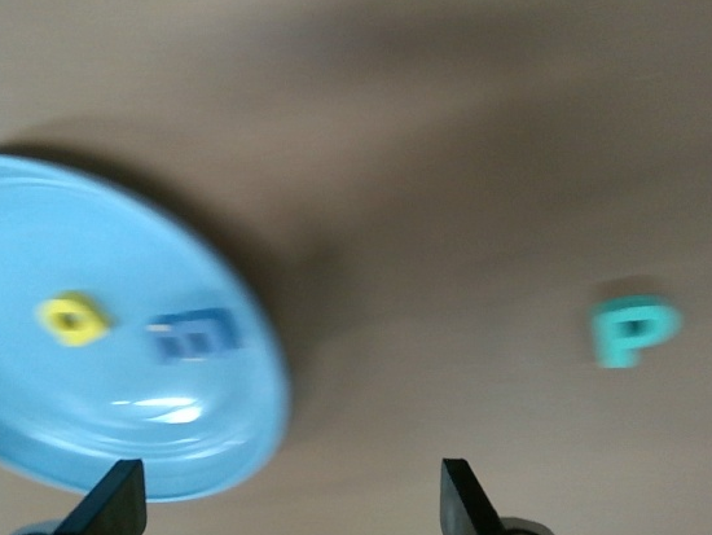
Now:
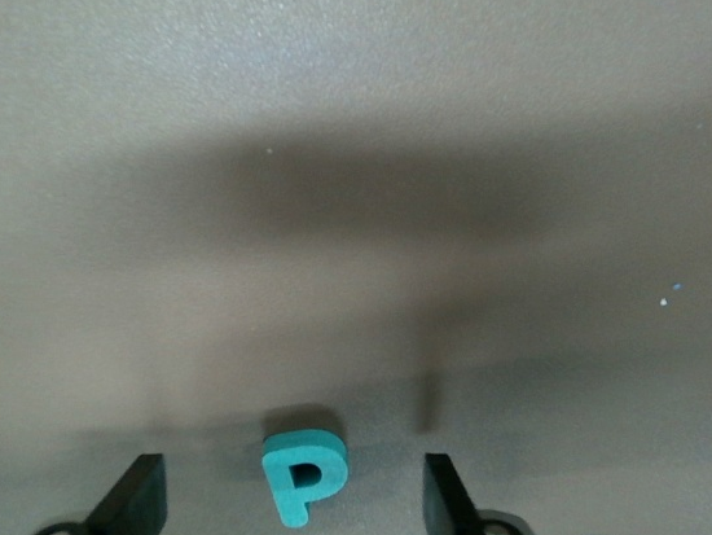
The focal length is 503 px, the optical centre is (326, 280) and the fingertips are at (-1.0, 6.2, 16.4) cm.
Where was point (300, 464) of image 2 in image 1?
[629, 320]
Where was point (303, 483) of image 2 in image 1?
[632, 334]
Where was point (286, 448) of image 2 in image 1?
[617, 310]
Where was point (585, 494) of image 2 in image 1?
out of view
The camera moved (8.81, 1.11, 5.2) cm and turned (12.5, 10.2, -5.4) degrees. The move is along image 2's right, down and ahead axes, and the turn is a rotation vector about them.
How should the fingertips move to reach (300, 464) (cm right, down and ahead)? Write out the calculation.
In image 1: (629, 320)
Lens distortion: small
Corrected for the turn = (629, 320) rotated by (-12.5, -10.2, 5.4) degrees = (518, 450)
Parallax in x = 518 - 300 = 218 px
Pixels from centre = 518 - 326 = 192 px
Depth = (focal length * move right - pixels from centre * move ahead) / parallax = (503 * 8.81 - 192 * 5.2) / 218 = (4431.43 - 998.4) / 218 = 3433.03 / 218 = 15.7 cm
Right of the camera = (x - centre x) * depth / focal length = (300 - 326) * 15.7 / 503 = -0.8 cm
Down from the camera = (y - centre y) * depth / focal length = (464 - 280) * 15.7 / 503 = 5.7 cm
Offset = (right, down, depth) - fingertips = (-0.8, 5.7, 15.7) - (-1.0, 6.2, 16.4) = (0.2, -0.5, -0.7) cm
Between the fingers? yes
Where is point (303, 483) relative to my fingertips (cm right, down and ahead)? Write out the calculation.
In image 1: (632, 334)
Lens distortion: small
Corrected for the turn = (632, 334) rotated by (-12.5, -10.2, 5.4) degrees = (521, 464)
Parallax in x = 521 - 303 = 218 px
Pixels from centre = 521 - 326 = 195 px
Depth = (focal length * move right - pixels from centre * move ahead) / parallax = (503 * 8.81 - 195 * 5.2) / 218 = (4431.43 - 1014) / 218 = 3417.43 / 218 = 15.7 cm
Right of the camera = (x - centre x) * depth / focal length = (303 - 326) * 15.7 / 503 = -0.7 cm
Down from the camera = (y - centre y) * depth / focal length = (483 - 280) * 15.7 / 503 = 6.3 cm
Offset = (right, down, depth) - fingertips = (-0.7, 6.3, 15.7) - (-1.0, 6.2, 16.4) = (0.3, 0.1, -0.7) cm
Between the fingers? yes
